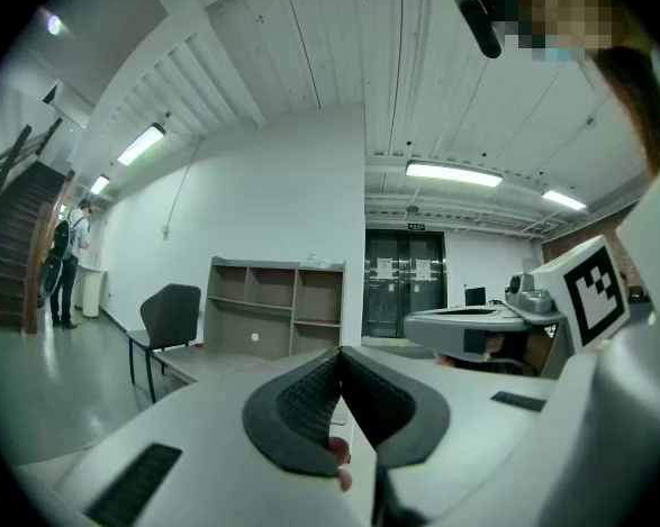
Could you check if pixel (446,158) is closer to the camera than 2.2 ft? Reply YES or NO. NO
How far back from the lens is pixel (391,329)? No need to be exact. 11 ft
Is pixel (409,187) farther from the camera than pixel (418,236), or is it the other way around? pixel (418,236)
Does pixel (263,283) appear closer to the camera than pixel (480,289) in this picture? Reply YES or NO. YES
